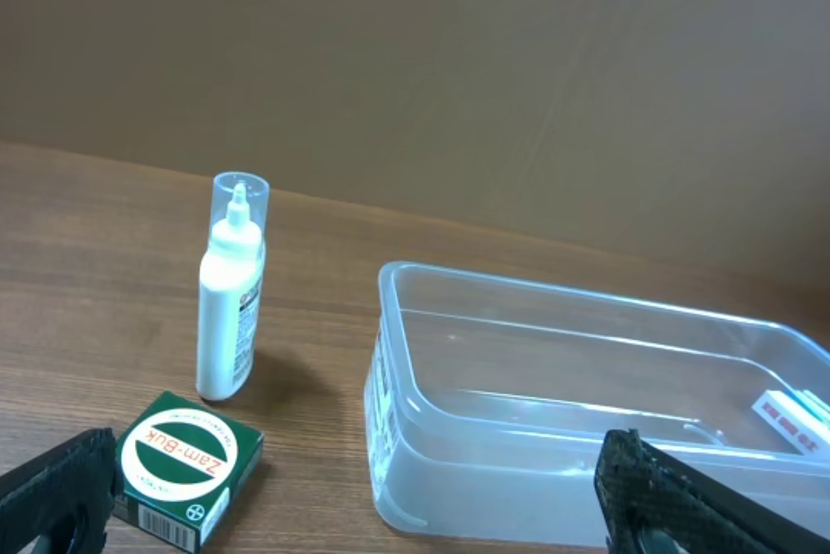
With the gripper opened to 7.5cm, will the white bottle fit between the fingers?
yes
